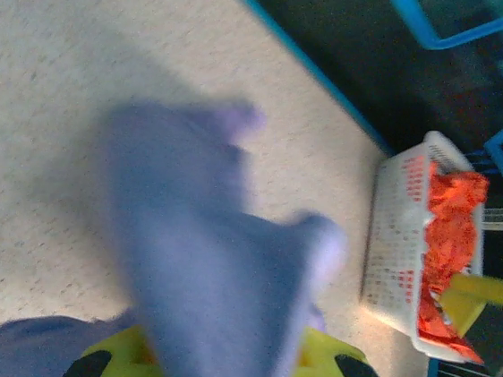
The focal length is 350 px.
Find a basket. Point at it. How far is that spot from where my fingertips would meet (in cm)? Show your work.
Where the fingertips would meet: at (221, 315), depth ≈ 9.3 cm
Basket: at (400, 214), depth ≈ 56.3 cm
Forward = object depth - fingertip depth = 56.3 - 9.3 = 47.0 cm
Right of the fingertips ≈ 29.8 cm
Down from the fingertips ≈ 1.0 cm
Total distance = √(forward² + right² + down²) = √(47.0² + 29.8² + 1.0²) = 55.7 cm
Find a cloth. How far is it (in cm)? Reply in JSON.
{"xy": [456, 192], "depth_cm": 63.0}
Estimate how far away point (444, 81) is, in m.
0.524
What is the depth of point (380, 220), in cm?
60.0
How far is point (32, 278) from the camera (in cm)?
29.3
